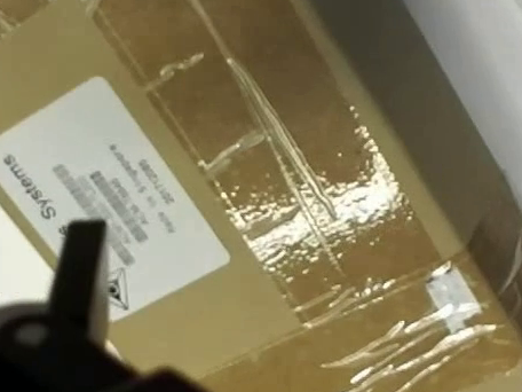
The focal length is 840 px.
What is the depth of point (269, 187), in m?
0.257
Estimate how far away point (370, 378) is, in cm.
28.1
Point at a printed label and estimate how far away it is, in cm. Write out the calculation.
Pixel: (78, 167)
Opposite edges: (37, 111), (166, 295)
Size in pixels = √((166 − 37)² + (295 − 111)²) = 225 px
Actual size ≈ 7.3 cm
Distance from the camera = focal length × actual size / size in pixels = 840 × 7.3 / 225 = 27.3 cm
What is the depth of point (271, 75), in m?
0.243
